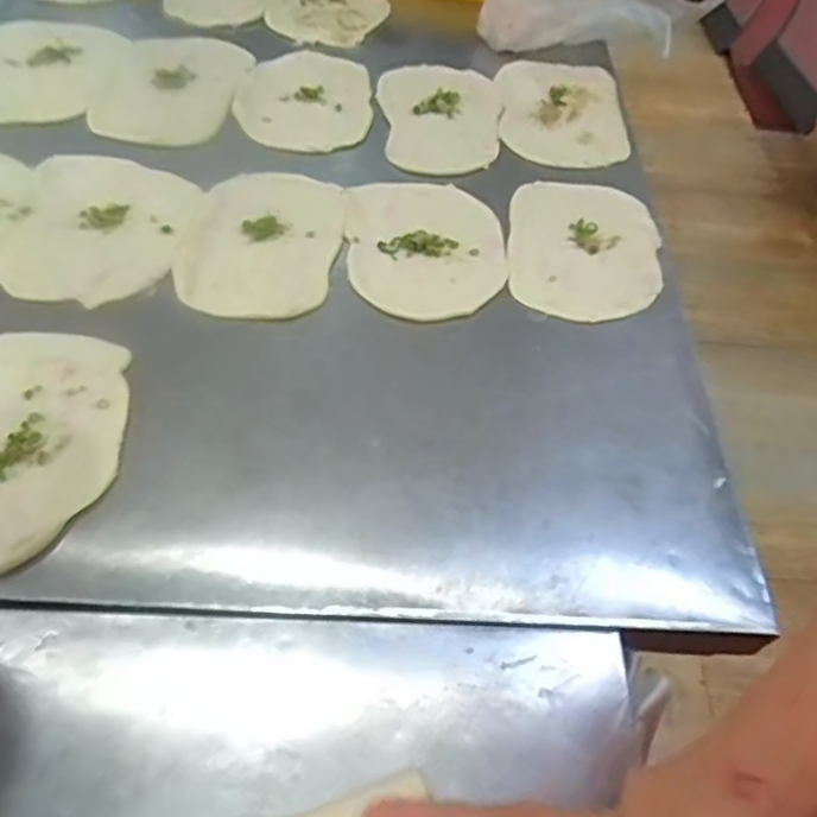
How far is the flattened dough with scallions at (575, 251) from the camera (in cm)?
61.5
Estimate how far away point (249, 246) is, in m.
0.582
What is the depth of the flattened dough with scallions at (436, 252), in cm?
59.5
